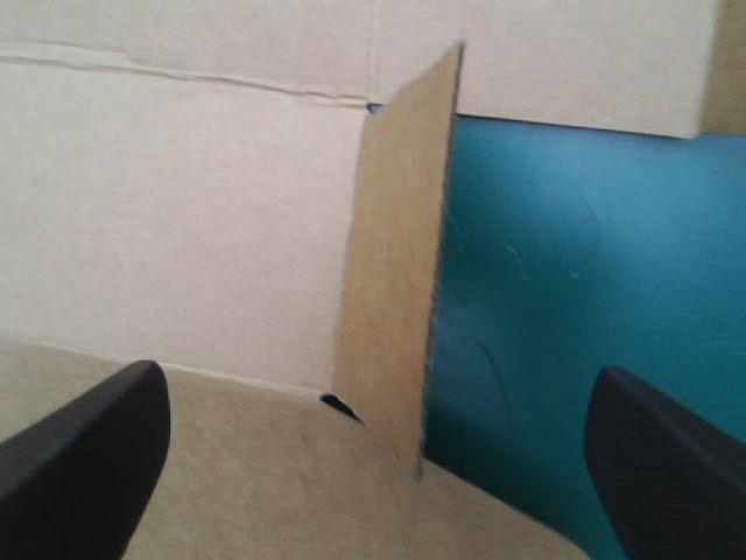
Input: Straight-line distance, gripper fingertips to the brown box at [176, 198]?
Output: 13cm.
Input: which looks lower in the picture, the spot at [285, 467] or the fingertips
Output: The spot at [285, 467].
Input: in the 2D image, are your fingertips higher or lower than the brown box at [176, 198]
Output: Lower.
